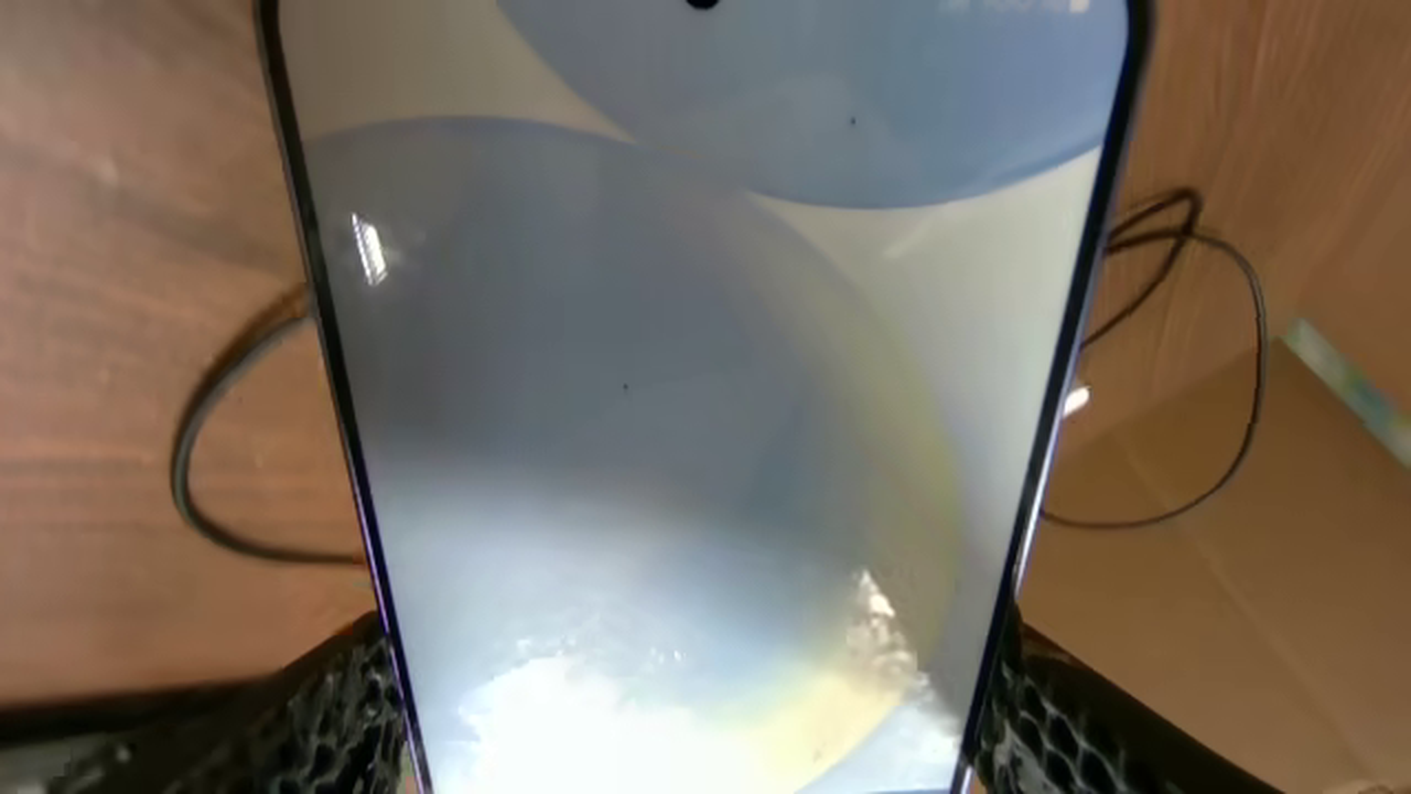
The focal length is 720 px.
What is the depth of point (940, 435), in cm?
7.6
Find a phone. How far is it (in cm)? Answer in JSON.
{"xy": [702, 223], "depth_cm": 6.8}
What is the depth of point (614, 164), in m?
0.066
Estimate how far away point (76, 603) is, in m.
0.271
